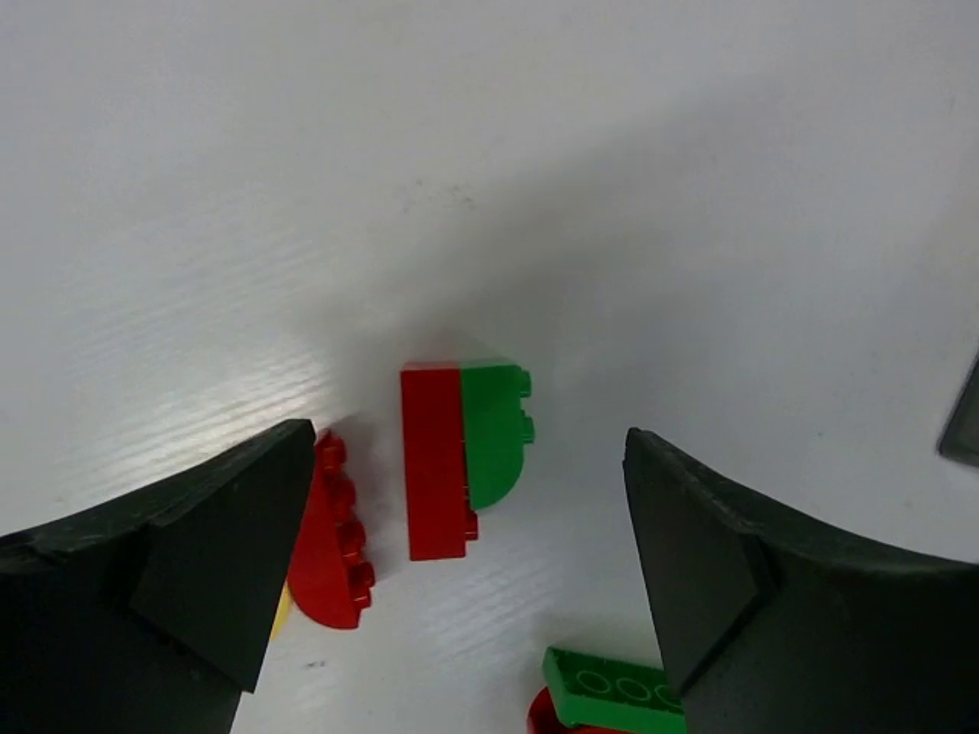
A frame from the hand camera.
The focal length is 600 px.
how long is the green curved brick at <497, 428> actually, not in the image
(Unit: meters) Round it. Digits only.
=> 0.04
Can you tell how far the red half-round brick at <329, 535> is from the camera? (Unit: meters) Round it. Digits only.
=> 0.19
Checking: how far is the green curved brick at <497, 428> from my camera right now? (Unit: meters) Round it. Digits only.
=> 0.20
